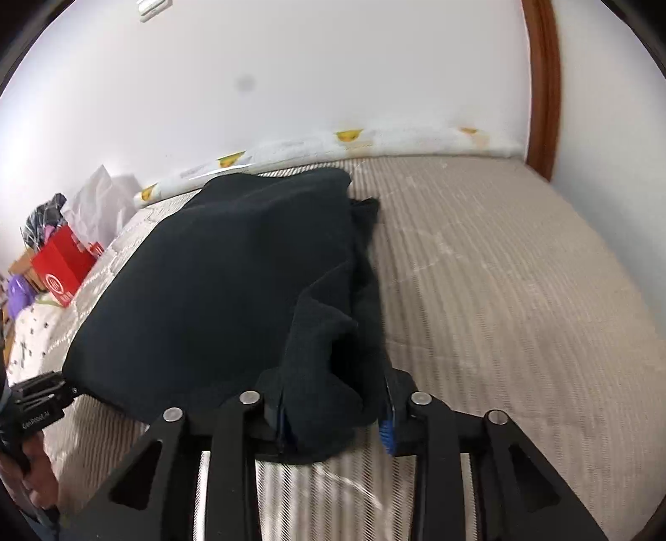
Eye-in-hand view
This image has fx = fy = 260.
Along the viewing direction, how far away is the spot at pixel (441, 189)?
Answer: 33.6cm
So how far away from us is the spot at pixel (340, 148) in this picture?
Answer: 45.3cm
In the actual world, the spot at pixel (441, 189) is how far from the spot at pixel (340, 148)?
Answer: 21.5cm
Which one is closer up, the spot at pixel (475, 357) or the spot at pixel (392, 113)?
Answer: The spot at pixel (475, 357)
